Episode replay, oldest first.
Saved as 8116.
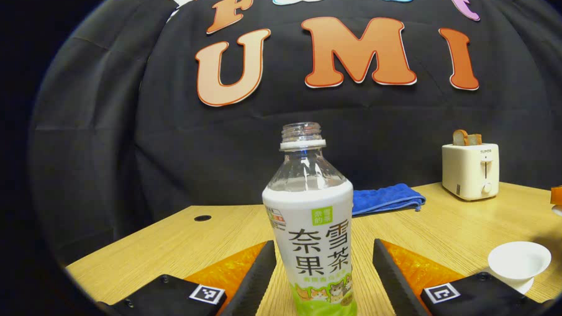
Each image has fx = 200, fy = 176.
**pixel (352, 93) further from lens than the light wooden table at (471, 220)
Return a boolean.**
True

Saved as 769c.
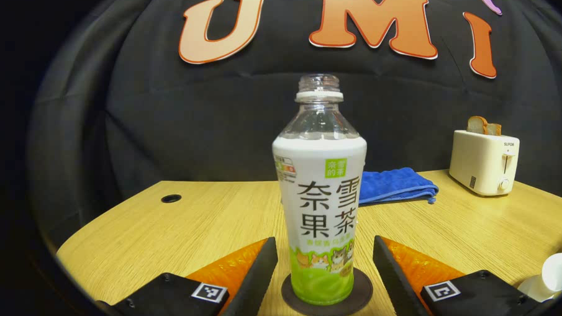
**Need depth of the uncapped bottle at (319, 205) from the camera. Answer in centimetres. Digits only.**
12.0

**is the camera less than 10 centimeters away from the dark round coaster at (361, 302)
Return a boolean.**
False

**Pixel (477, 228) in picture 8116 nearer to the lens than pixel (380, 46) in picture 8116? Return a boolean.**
True

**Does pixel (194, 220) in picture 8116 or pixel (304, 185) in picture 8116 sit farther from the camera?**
pixel (194, 220) in picture 8116

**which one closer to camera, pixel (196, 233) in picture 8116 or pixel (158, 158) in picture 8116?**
pixel (196, 233) in picture 8116

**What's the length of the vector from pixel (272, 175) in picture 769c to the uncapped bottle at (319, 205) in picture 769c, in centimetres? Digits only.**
41.7

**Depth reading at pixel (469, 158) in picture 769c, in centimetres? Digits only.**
34.1

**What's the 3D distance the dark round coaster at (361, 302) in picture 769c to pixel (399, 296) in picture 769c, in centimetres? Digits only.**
10.0

